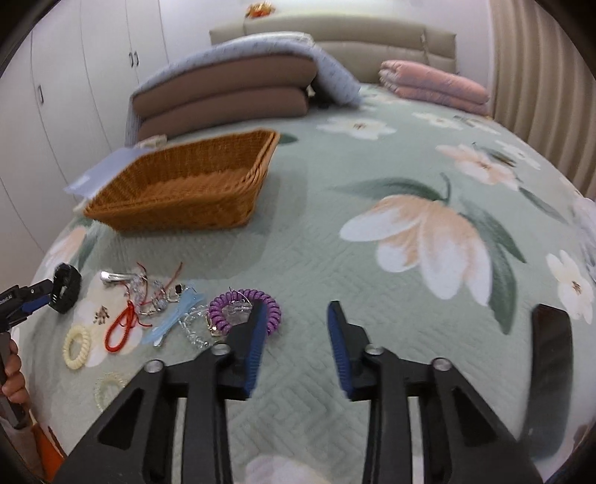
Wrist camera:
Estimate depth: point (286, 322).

It's 17.1 cm away.

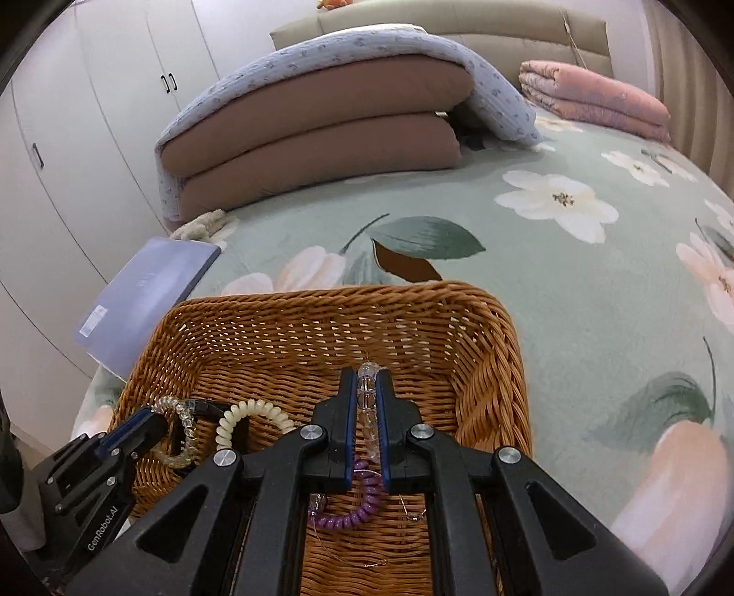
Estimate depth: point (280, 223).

It's 42.1 cm away.

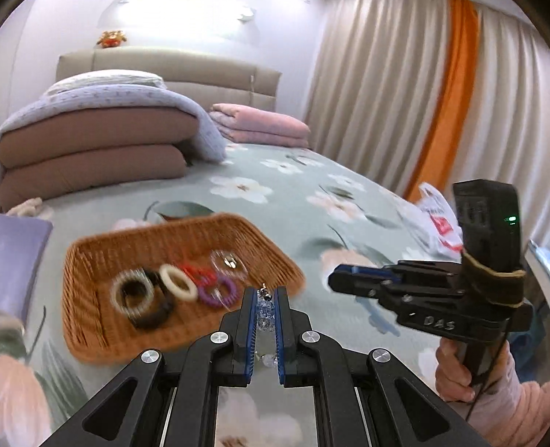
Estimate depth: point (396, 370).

It's 5.5 cm away.

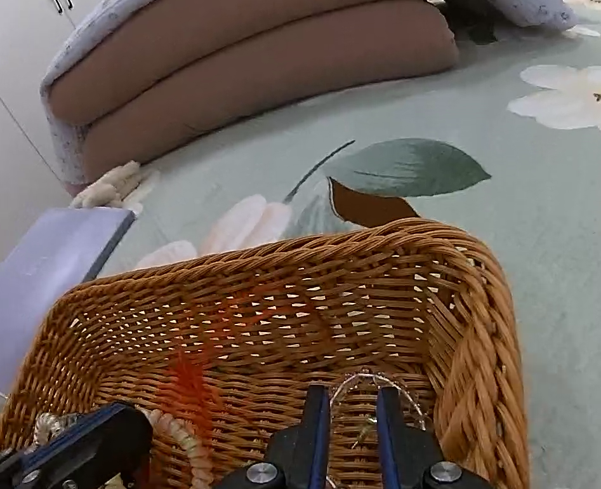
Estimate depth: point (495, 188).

It's 23.9 cm away.

